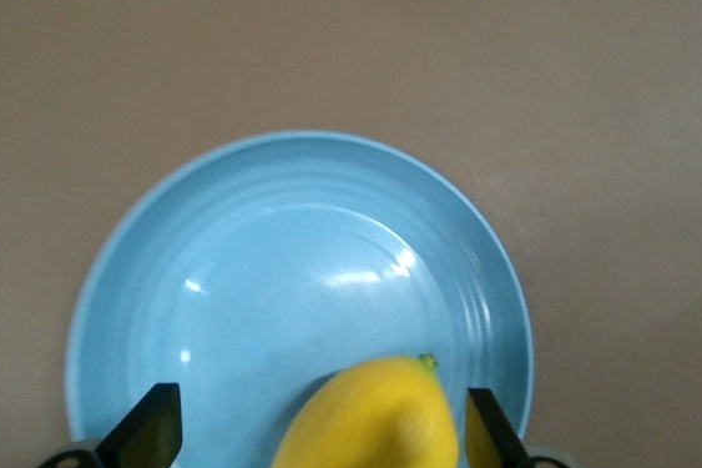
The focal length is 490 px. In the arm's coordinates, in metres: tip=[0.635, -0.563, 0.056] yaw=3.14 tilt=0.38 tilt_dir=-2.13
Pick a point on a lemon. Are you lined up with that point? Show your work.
Lemon: at (368, 453)
Going straight down, the gripper lands at: (318, 405)
Error right in the image ≈ 0.015 m
Error up in the image ≈ -0.014 m
Image right, in the arm's axes = (cos(yaw), sin(yaw)) = (cos(3.14), sin(3.14)) = (-1.000, 0.002)
Image up, in the arm's axes = (-sin(yaw), cos(yaw)) = (-0.002, -1.000)
Move = error right × image right + error up × image up = 0.015 × (-1.000, 0.002) + (-0.014) × (-0.002, -1.000) = (-0.015, 0.014) m
Goal = tip + move = (0.635, -0.563) + (-0.015, 0.014) = (0.620, -0.549) m
Length of the move = √((-0.015)² + 0.014²) = 0.021 m
Lined up (within 0.02 m)? 0.021 ≥ 0.02, so no
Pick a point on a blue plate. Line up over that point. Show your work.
Blue plate: at (296, 256)
Going straight down, the gripper lands at: (318, 405)
Error right in the image ≈ -0.005 m
Error up in the image ≈ 0.062 m
Image right, in the arm's axes = (cos(yaw), sin(yaw)) = (cos(3.14), sin(3.14)) = (-1.000, 0.002)
Image up, in the arm's axes = (-sin(yaw), cos(yaw)) = (-0.002, -1.000)
Move = error right × image right + error up × image up = -0.005 × (-1.000, 0.002) + 0.062 × (-0.002, -1.000) = (0.005, -0.062) m
Goal = tip + move = (0.635, -0.563) + (0.005, -0.062) = (0.640, -0.625) m
Length of the move = √(0.005² + (-0.062)²) = 0.062 m
Lined up already (within 0.02 m)? 0.062 ≥ 0.02, so no
